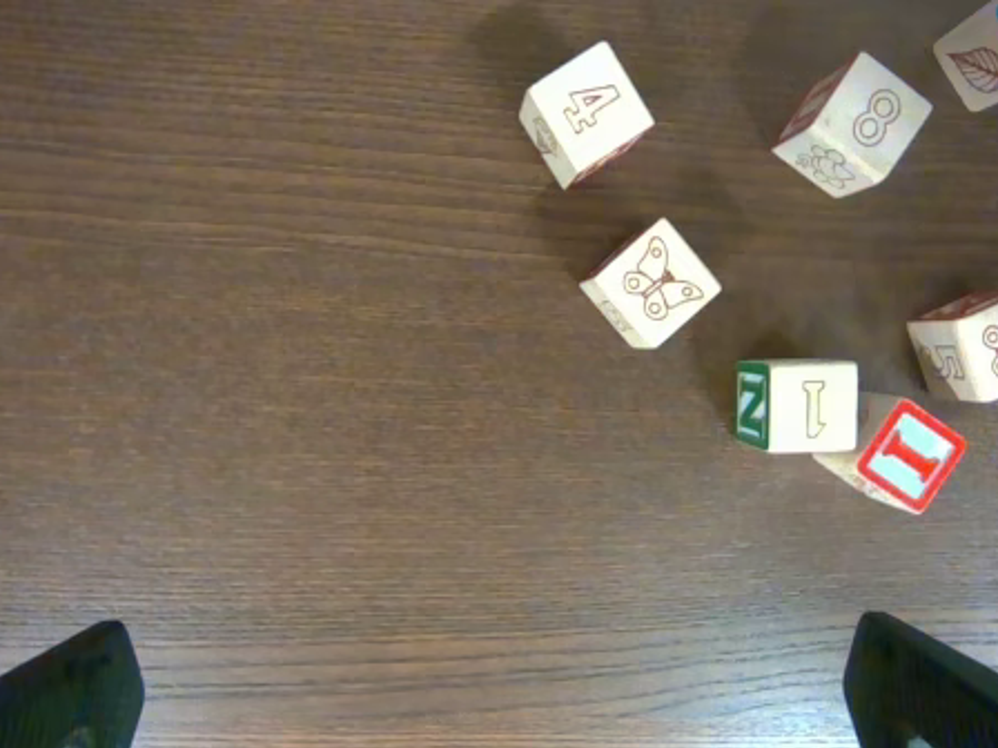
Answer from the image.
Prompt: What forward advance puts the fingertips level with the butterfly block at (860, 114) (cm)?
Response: 17.8 cm.

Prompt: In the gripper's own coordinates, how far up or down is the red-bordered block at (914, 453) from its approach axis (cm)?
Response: It's 5.0 cm down in the gripper's frame.

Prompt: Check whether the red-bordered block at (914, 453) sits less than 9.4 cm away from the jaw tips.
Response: No.

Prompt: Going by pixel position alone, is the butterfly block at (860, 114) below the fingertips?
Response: No.

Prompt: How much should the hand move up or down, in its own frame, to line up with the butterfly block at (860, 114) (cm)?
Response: Go 5.4 cm up.

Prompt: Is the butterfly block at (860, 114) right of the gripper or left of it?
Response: Confirmed: right.

